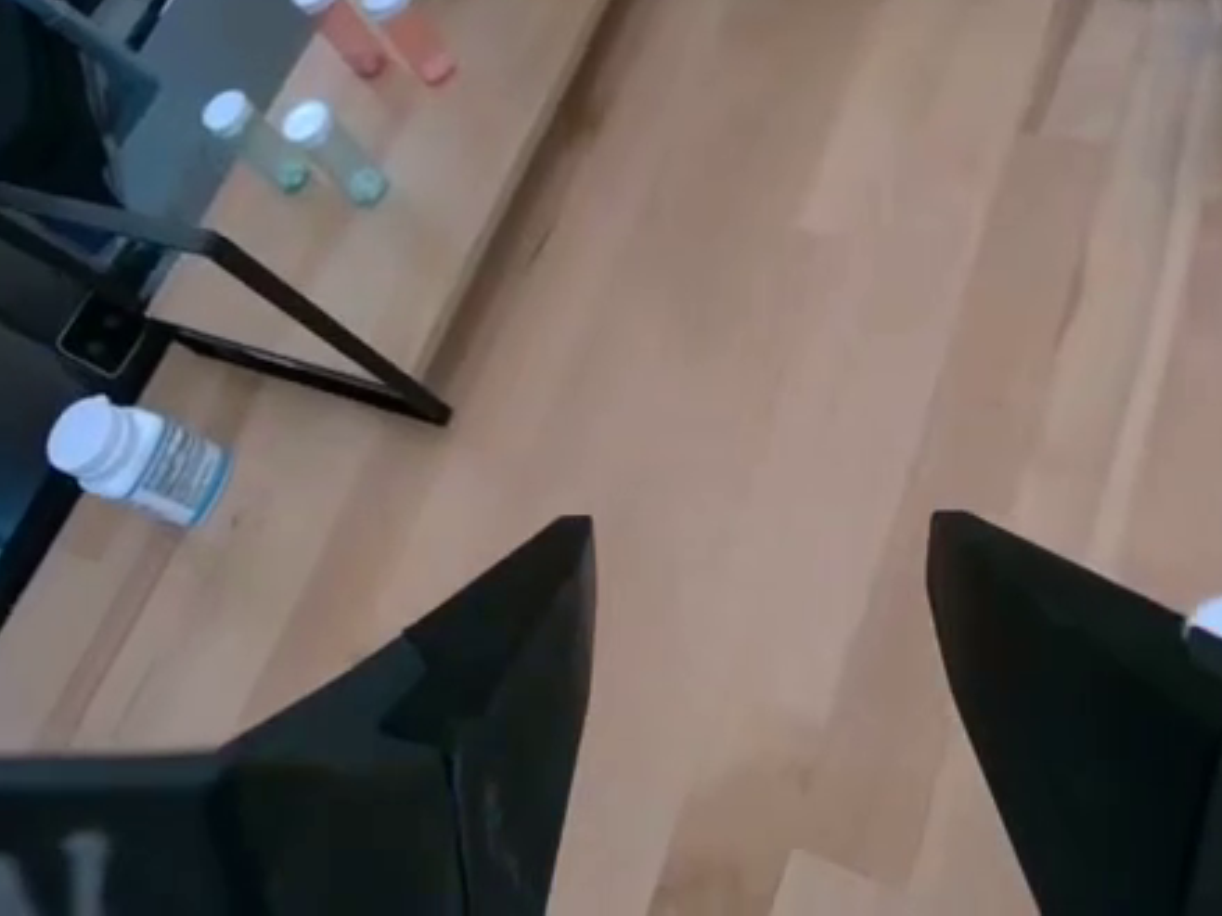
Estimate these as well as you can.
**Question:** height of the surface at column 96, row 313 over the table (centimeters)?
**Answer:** 5 centimeters

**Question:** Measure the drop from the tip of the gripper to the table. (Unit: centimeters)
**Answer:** 30 centimeters

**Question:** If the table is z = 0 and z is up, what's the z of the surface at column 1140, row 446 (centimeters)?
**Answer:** 0 centimeters

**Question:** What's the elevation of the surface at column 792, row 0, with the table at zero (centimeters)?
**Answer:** 0 centimeters

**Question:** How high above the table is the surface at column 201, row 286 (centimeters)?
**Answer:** 5 centimeters

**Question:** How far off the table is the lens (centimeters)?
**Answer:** 40 centimeters

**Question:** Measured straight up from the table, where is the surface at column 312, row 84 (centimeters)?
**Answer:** 4 centimeters

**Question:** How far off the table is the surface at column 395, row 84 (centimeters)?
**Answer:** 5 centimeters

